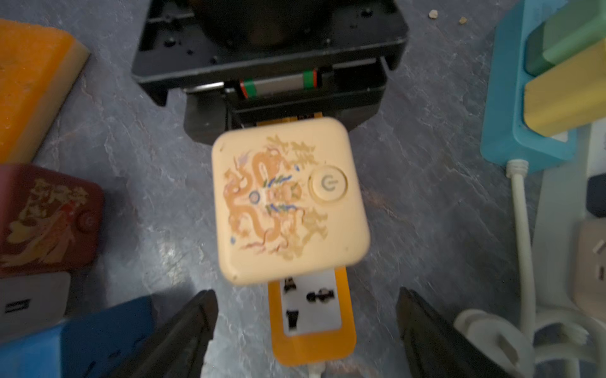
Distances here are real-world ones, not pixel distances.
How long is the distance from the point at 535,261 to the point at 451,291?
0.07 m

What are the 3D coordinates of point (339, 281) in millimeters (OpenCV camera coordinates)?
(21, 52, 123)

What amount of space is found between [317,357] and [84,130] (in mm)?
239

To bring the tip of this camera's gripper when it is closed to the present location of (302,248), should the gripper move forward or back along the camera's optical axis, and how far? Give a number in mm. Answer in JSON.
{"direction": "back", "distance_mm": 23}

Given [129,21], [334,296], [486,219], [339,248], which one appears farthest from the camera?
[129,21]

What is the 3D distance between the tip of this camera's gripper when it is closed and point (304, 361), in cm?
4.3

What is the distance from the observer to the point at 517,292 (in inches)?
6.24

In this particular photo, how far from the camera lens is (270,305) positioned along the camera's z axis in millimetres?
121

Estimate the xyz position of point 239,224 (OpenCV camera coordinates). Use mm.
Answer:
(-22, 13, 73)

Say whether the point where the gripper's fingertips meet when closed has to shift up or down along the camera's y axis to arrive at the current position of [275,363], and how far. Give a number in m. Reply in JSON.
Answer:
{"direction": "down", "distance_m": 0.061}

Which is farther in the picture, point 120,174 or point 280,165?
point 120,174

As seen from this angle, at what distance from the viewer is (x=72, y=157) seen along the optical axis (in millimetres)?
171

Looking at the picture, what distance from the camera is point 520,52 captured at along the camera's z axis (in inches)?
7.19

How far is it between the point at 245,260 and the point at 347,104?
0.237 feet

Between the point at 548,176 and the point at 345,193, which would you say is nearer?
the point at 345,193

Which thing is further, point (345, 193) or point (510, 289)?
point (510, 289)

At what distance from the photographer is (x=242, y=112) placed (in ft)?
0.29

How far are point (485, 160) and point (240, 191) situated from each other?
0.698ft

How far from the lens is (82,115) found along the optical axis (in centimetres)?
18.0

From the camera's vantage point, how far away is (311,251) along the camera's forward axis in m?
0.07

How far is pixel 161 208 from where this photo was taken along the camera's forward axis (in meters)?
0.16

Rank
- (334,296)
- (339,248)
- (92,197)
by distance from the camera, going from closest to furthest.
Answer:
(339,248), (334,296), (92,197)

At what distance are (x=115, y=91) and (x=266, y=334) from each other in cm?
22.6

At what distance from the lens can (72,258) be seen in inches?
5.40

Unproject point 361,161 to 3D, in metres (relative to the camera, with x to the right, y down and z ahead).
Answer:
(0.050, -0.019, 0.179)

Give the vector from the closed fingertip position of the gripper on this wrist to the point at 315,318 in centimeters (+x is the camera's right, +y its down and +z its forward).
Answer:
(0.6, 1.9, 2.4)

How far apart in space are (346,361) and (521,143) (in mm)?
197
